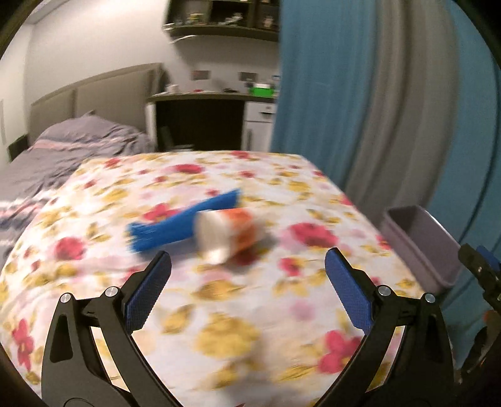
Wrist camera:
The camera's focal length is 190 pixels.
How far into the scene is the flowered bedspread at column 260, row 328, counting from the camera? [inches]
6.8 inches or so.
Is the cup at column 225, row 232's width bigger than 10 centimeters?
no
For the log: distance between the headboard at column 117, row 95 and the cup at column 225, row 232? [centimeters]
They're about 170.8 centimeters apart.
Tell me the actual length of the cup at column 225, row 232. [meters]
Somewhere around 0.097 meters.
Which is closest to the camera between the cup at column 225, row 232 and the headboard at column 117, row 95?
The cup, it seems.
